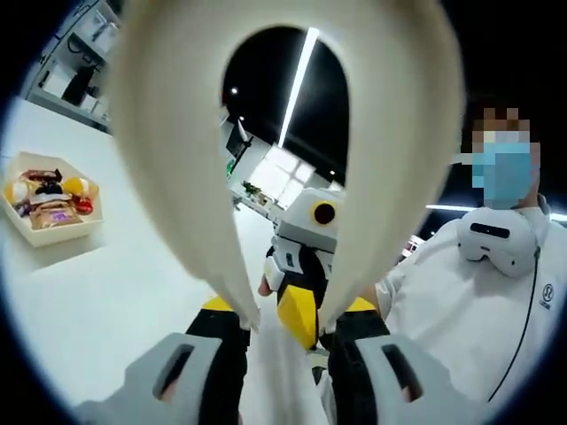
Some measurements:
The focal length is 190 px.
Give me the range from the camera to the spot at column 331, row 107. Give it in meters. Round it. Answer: 2.96
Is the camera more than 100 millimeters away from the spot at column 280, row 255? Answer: Yes
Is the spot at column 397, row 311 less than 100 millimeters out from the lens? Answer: No
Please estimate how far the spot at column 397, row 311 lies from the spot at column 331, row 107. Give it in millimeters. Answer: 3447
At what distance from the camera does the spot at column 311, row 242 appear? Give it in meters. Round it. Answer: 0.21
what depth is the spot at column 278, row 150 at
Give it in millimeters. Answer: 5218
